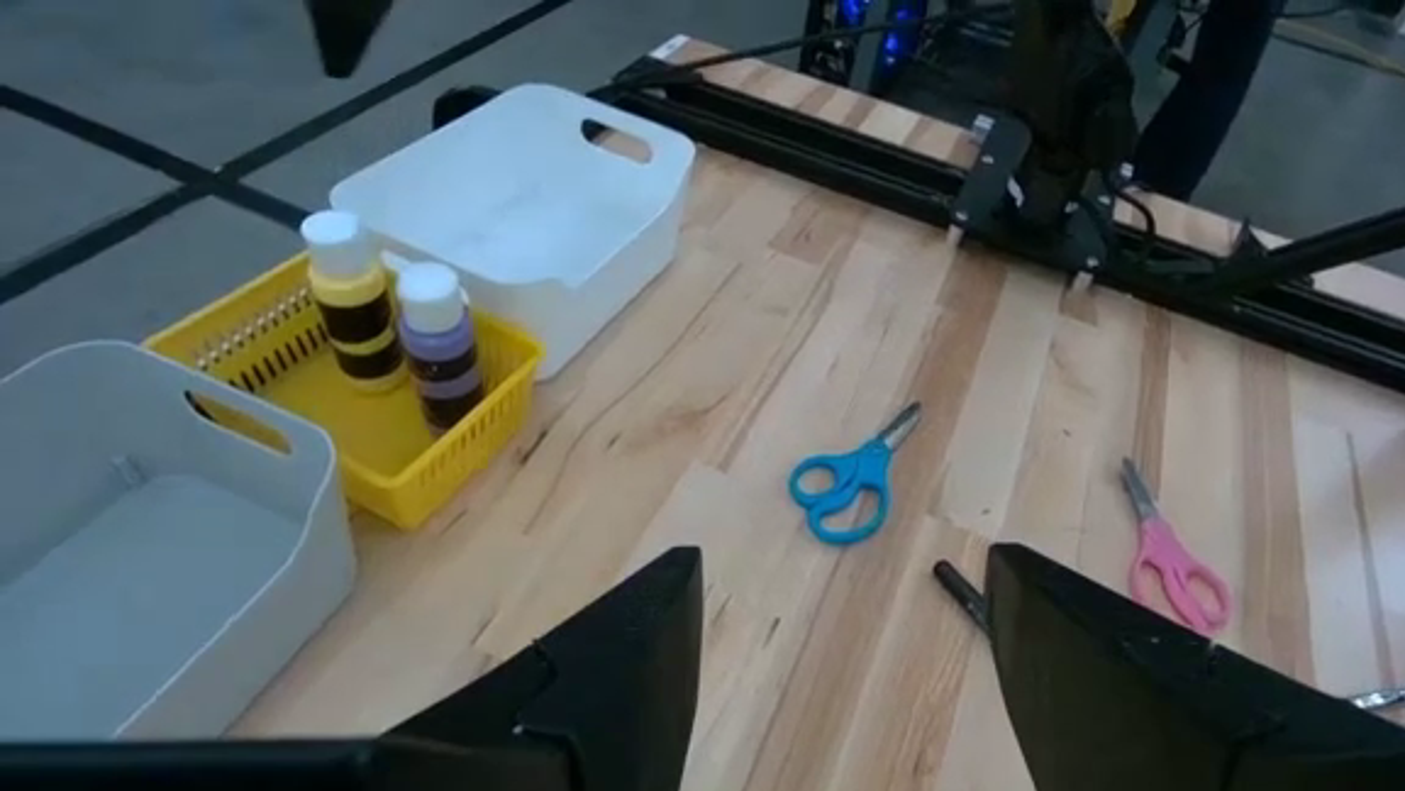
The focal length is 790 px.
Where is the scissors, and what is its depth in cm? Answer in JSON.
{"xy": [859, 467], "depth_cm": 45.4}
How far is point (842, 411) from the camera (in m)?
0.491
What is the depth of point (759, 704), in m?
0.358
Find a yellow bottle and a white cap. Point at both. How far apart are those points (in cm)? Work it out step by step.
Yellow bottle: pixel (350, 289), depth ≈ 38.4 cm
White cap: pixel (425, 281), depth ≈ 35.7 cm
Gap across the image ≈ 4.9 cm
Depth gap = 38.4 - 35.7 = 2.7 cm
Straight-line distance = √(gap across the image² + depth gap²) = √(4.9² + 2.7²) = 5.6 cm
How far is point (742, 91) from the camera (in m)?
0.711
